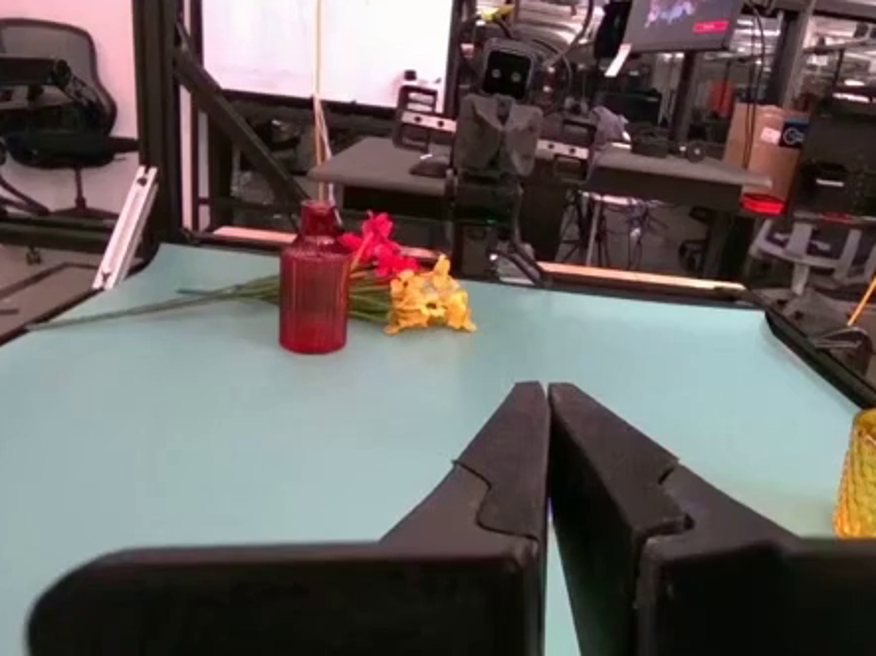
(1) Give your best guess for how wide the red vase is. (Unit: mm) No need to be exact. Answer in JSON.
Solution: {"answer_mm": 51}
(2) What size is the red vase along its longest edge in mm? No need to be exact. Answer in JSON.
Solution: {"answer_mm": 129}
